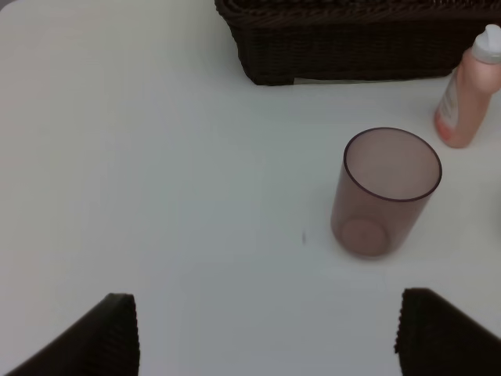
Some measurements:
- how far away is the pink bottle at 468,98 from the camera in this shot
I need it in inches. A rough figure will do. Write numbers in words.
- Seventeen inches
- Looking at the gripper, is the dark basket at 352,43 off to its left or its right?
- Right
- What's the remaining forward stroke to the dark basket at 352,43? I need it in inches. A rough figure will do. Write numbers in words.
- Sixteen inches
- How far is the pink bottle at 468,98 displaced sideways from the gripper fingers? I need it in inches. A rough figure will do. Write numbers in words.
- Eight inches to the right
